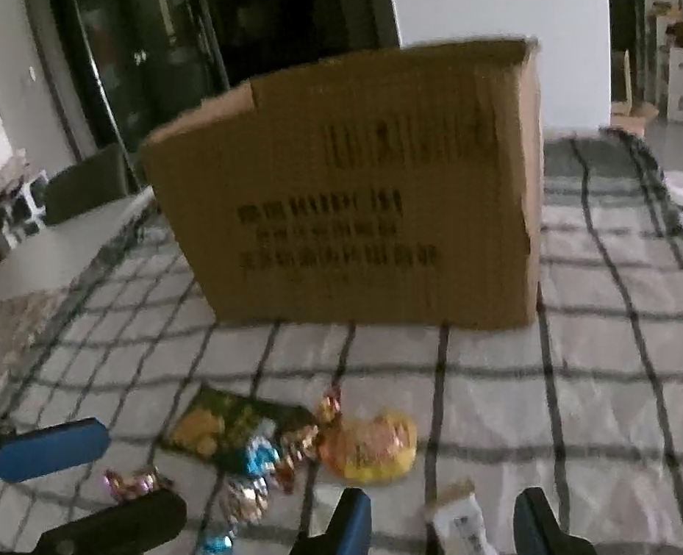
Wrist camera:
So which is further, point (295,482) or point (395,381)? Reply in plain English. Point (395,381) is further away.
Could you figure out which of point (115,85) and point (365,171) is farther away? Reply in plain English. That would be point (115,85).
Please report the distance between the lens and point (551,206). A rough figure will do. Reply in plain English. Roughly 358 mm from the viewpoint.
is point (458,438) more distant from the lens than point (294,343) No.
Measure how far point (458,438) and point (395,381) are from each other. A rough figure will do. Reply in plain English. It comes to 52 mm.
